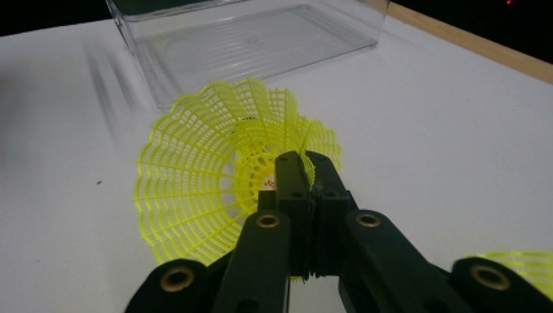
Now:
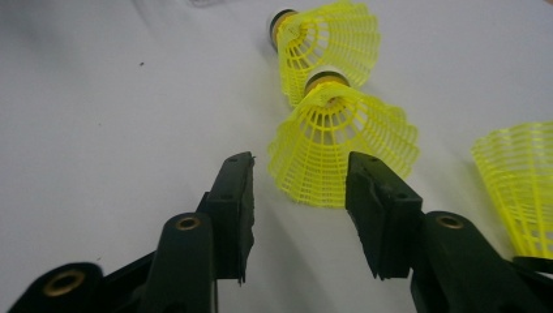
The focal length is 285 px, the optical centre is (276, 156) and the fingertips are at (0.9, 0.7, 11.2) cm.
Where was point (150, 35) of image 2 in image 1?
[114, 152]
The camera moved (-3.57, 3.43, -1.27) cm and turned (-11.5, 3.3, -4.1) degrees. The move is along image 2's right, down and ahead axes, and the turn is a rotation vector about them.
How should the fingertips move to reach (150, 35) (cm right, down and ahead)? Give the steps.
Same point in image 1: (114, 152)
Lens distortion: small
Without the rotation = (114, 152) rotated by (11.5, -3.3, 4.1) degrees = (89, 80)
Shift in x = 89 - 150 = -61 px
Pixels from centre = 89 - 276 = -187 px
Depth = (focal length · move right - pixels from centre · move ahead) / shift = (285 · (-3.57) - (-187) · (-1.27)) / (-61) = (-1017.45 - 237.49) / (-61) = -1254.94 / (-61) = 20.6 cm
Right of the camera = (x - centre x) · depth / focal length = (150 - 276) · 20.6 / 285 = -9.1 cm
Down from the camera = (y - centre y) · depth / focal length = (35 - 156) · 20.6 / 285 = -8.7 cm
From the fingertips = (right, down, depth) - fingertips = (-9.1, -8.7, 20.6) - (0.9, 0.7, 11.2) = (-10.0, -9.4, 9.4) cm
If I closed now, would that point be between the fingertips? no
